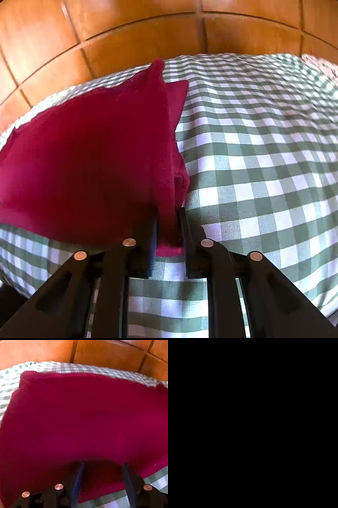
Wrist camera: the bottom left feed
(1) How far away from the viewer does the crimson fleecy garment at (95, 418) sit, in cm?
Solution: 16.8 cm or so.
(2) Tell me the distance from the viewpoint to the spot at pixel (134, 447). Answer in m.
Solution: Roughly 0.147 m.
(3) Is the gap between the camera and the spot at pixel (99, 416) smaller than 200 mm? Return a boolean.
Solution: True
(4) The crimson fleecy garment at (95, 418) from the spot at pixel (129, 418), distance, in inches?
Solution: Close to 2.4 in.
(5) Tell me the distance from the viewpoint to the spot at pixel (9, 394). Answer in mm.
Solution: About 217 mm from the camera.
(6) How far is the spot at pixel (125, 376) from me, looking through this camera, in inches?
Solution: About 15.3 in.
